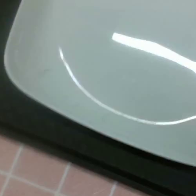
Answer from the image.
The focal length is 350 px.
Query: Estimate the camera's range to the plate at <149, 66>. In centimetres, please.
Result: about 34.4 cm
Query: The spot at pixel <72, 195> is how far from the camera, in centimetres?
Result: about 34.3 cm
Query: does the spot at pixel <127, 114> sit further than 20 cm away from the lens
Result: yes
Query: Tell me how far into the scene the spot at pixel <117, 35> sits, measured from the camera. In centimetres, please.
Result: about 34.6 cm
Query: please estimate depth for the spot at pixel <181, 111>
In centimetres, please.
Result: about 34.1 cm
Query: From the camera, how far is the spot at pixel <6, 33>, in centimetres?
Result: about 34.9 cm
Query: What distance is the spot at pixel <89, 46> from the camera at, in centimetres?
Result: about 34.6 cm
